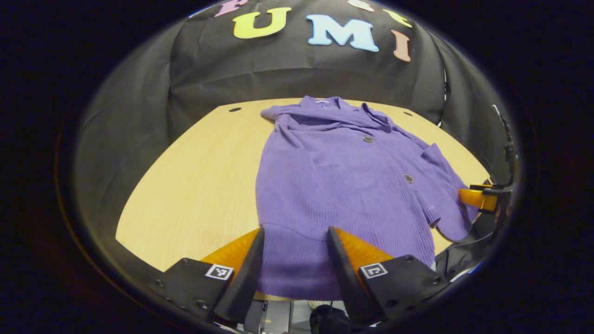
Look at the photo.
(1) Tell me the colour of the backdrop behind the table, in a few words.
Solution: Black or dark grey
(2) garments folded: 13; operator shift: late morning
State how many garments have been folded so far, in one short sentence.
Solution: 13 garments have been folded so far.
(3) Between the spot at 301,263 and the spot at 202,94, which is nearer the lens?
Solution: The spot at 301,263
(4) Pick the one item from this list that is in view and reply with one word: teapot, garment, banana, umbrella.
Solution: Garment
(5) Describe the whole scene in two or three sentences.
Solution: A purple ribbed cardigan with buttons lies on a light wooden table, seen through a wide fisheye lens. Gripper fingers with orange parts and square black-and-white markers reach in from the near edge. Behind the table hangs a dark cloth with colourful letters on it.
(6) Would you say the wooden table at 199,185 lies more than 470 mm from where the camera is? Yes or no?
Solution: No
